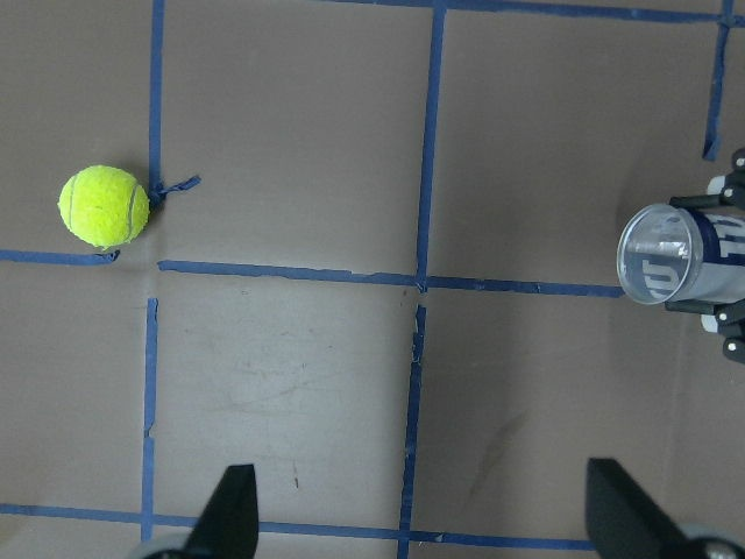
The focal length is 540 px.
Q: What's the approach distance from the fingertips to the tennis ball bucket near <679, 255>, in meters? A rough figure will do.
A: 0.22 m.
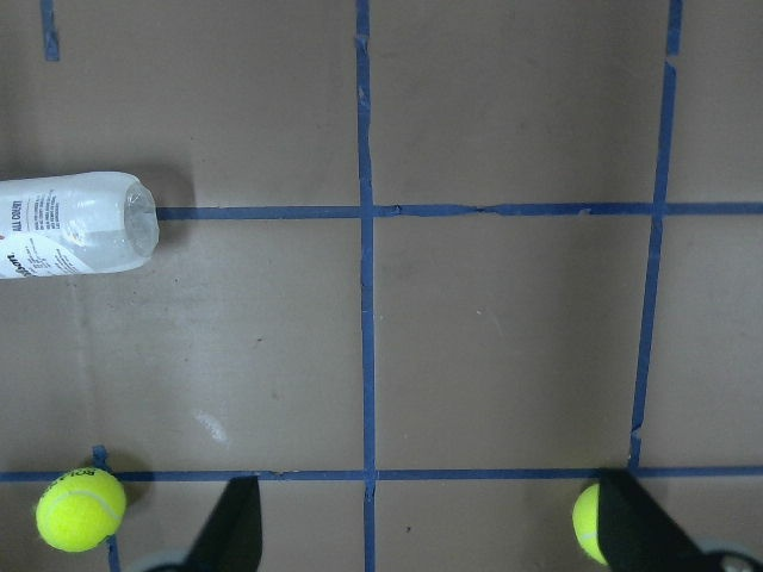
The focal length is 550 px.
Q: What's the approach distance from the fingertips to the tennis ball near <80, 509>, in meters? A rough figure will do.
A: 0.27 m.
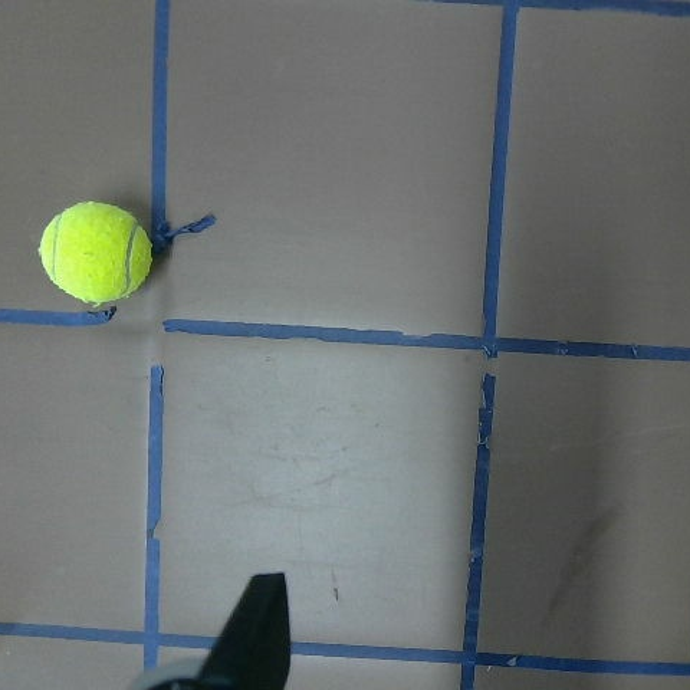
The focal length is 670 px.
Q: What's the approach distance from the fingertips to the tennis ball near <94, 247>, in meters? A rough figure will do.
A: 0.27 m.
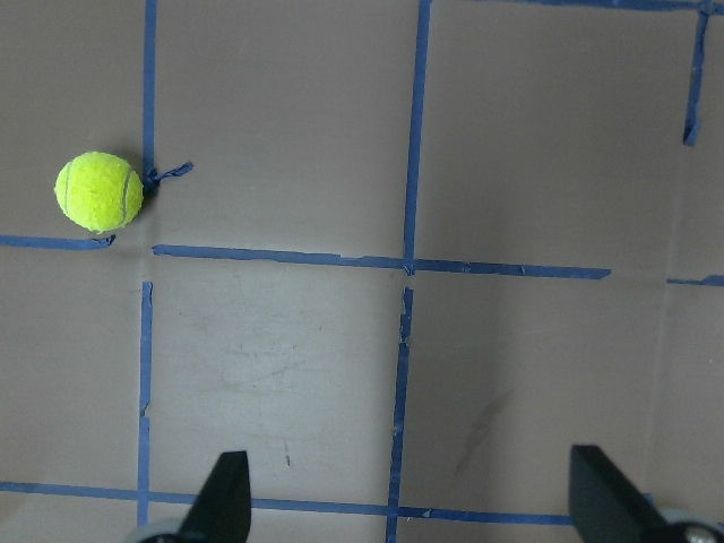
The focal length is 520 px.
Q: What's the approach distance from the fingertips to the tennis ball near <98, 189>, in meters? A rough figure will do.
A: 0.27 m.
